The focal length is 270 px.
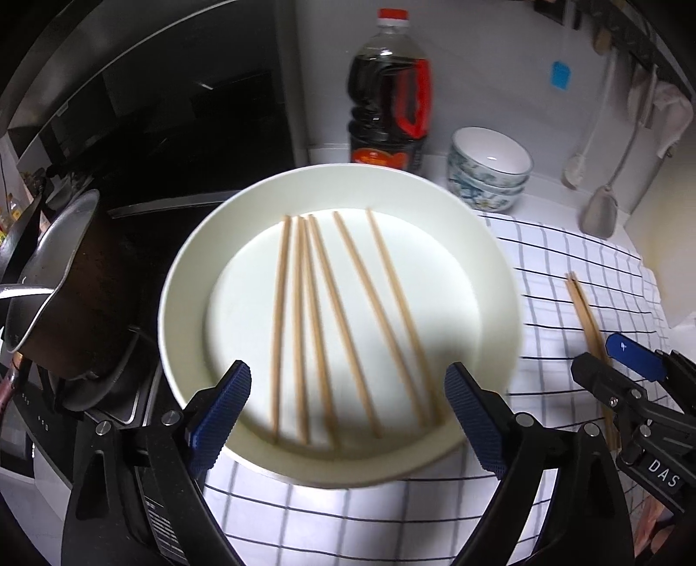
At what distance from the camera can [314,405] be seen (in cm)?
19.0

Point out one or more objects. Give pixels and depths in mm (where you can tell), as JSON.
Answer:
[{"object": "dark sauce bottle", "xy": [389, 109], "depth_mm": 242}, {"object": "spatula", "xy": [603, 213]}, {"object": "metal pot", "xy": [57, 288]}, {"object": "wide white plate", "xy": [183, 279], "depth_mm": 205}]

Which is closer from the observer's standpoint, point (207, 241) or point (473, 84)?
point (207, 241)

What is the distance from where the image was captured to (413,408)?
0.187 metres

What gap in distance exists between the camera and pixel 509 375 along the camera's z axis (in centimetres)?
14.4

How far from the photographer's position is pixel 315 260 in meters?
0.264

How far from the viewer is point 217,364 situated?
20.7 cm

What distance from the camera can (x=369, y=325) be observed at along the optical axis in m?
0.227

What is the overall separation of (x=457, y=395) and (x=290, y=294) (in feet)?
0.593

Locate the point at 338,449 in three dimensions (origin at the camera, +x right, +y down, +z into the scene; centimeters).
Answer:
(-0.7, 11.5, 17.0)

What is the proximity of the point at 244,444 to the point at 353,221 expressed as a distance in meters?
0.244

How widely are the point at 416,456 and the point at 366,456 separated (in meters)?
0.047

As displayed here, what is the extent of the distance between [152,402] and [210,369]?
9.5cm

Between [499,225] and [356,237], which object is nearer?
[356,237]

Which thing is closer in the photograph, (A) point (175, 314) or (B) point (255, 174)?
(A) point (175, 314)

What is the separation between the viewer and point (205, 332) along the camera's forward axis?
223mm

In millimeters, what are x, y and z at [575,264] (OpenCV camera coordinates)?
(334, -40, 287)

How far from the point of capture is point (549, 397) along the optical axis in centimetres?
20.1
